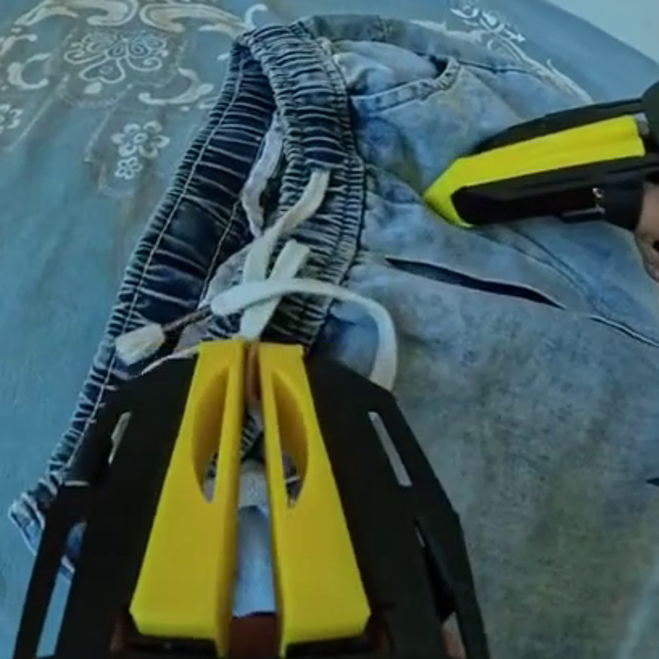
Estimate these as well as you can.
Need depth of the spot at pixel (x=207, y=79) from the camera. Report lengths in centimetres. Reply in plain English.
The z-distance from the camera to the spot at pixel (x=207, y=79) is 29.5 cm.
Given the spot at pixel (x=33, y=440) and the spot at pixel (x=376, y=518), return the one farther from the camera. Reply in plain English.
Of the two, the spot at pixel (x=33, y=440) and the spot at pixel (x=376, y=518), the farther is the spot at pixel (x=33, y=440).
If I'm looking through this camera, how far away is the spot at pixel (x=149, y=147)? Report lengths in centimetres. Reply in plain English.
The depth of the spot at pixel (x=149, y=147) is 25.2 cm.
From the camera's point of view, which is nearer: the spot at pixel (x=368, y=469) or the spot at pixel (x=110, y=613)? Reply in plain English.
Comparing the spot at pixel (x=368, y=469) and the spot at pixel (x=110, y=613), the smaller distance from the camera belongs to the spot at pixel (x=110, y=613).
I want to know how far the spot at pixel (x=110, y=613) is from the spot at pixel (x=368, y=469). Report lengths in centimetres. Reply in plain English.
Measured in 3D, the distance from the spot at pixel (x=110, y=613) to the spot at pixel (x=368, y=469) is 5.4 cm.
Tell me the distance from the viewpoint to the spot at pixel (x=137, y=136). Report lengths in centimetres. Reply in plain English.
The distance between the lens and the spot at pixel (x=137, y=136) is 25.4 cm.
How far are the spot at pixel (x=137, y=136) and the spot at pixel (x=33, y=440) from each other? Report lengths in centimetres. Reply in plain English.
Measured point to point, the spot at pixel (x=137, y=136) and the spot at pixel (x=33, y=440) are 19.5 cm apart.
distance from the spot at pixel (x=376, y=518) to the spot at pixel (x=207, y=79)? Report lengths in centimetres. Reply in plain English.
The estimated distance from the spot at pixel (x=207, y=79) to the spot at pixel (x=376, y=518) is 32.1 cm.
